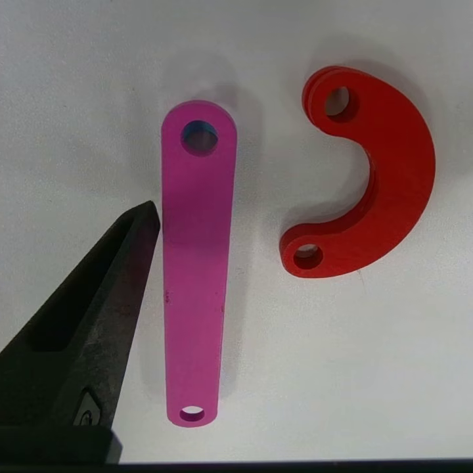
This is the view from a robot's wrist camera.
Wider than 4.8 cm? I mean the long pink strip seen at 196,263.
No.
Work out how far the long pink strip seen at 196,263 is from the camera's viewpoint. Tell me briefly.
Roughly 13.0 cm.
